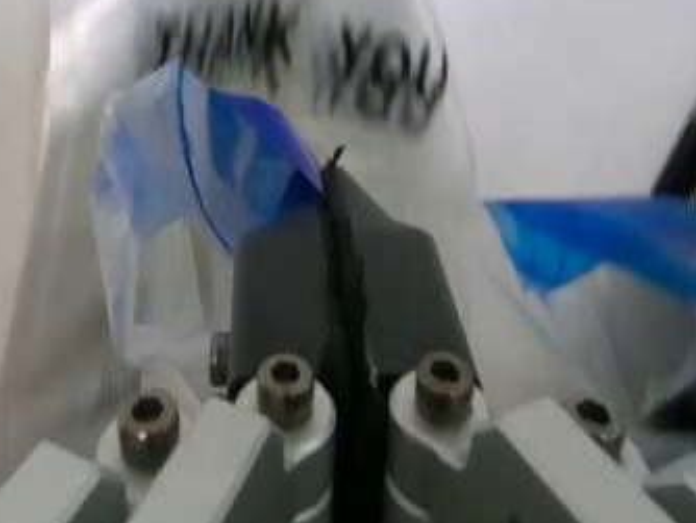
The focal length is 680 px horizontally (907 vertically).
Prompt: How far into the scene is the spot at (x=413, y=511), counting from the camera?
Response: Around 0.092 m.

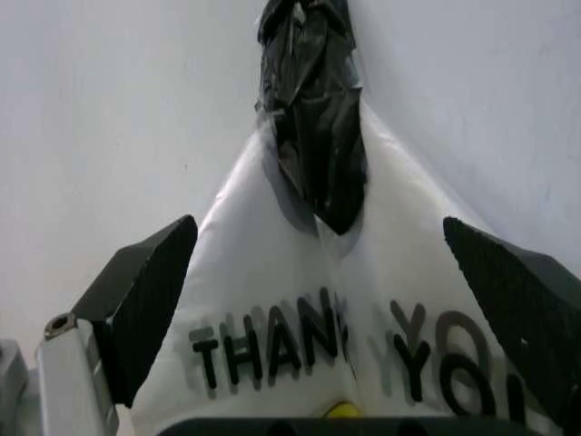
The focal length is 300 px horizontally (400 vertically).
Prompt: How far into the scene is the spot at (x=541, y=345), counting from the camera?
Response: Around 0.075 m.

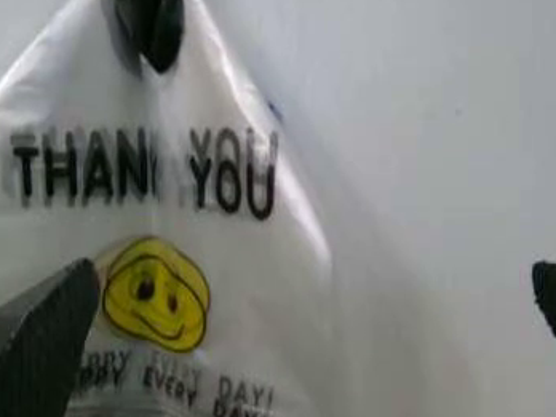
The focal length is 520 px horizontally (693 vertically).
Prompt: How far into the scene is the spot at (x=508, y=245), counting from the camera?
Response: Around 0.414 m.

